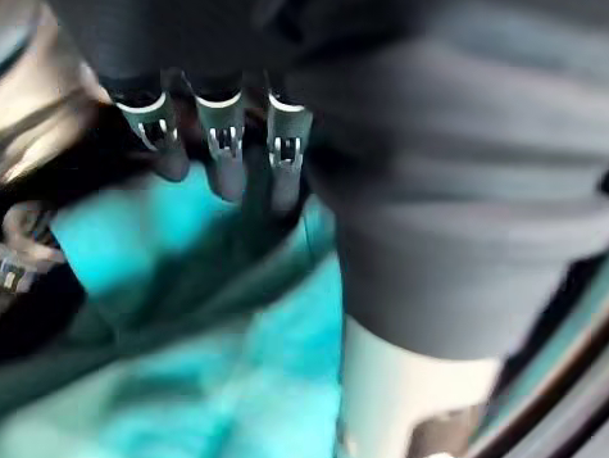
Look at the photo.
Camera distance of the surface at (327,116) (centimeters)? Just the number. 7.0
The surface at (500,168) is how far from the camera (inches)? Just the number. 2.5
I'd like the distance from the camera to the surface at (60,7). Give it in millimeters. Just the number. 81
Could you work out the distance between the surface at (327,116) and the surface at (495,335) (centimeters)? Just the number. 5.5
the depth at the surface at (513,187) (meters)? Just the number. 0.067
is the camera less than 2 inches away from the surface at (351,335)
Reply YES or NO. NO
